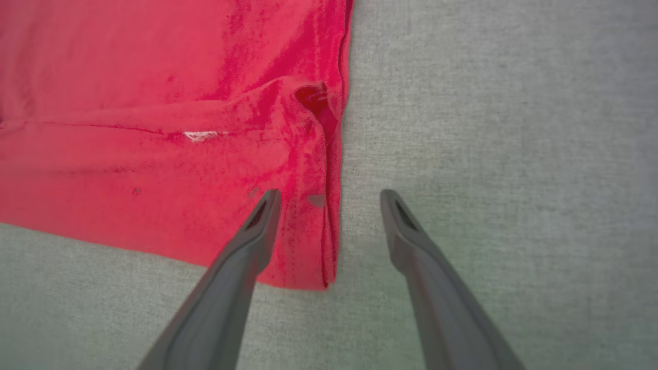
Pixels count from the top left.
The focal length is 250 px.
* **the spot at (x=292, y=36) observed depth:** 13 cm.
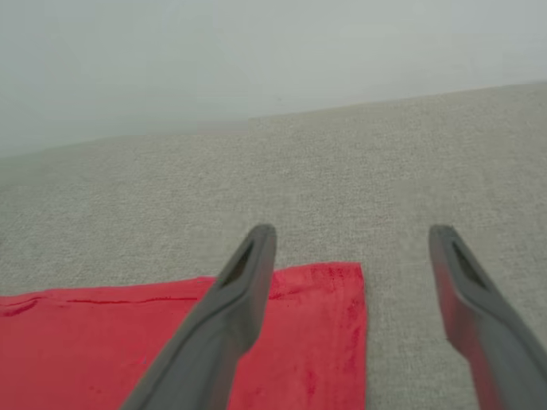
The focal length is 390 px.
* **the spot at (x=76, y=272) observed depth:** 29 cm.
